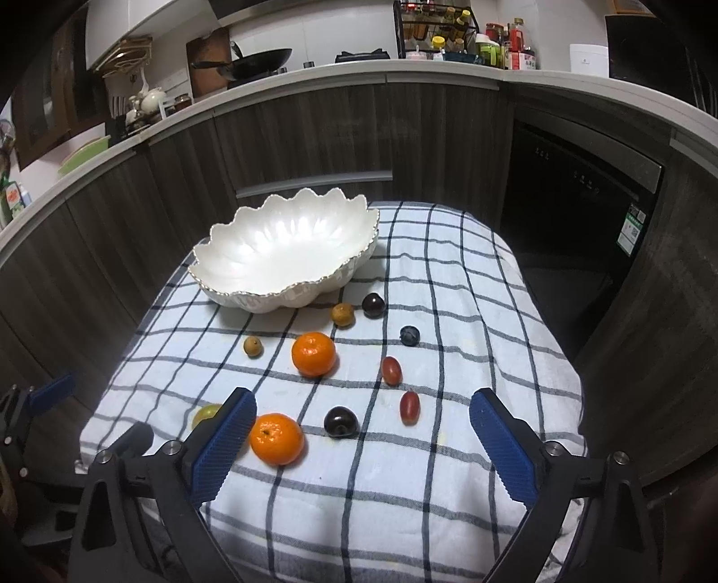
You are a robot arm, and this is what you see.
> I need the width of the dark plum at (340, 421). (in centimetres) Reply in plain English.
The dark plum at (340, 421) is roughly 2.9 cm across.
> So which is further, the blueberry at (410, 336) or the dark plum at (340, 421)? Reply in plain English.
Between the dark plum at (340, 421) and the blueberry at (410, 336), the one that lies farther from the camera is the blueberry.
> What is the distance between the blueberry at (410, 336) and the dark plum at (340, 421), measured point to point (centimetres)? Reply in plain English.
The 3D distance between the blueberry at (410, 336) and the dark plum at (340, 421) comes to 11.6 cm.
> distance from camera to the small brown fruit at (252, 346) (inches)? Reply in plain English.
Relative to the camera, the small brown fruit at (252, 346) sits at a depth of 11.4 in.
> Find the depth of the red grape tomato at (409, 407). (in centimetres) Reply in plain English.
The depth of the red grape tomato at (409, 407) is 22.5 cm.
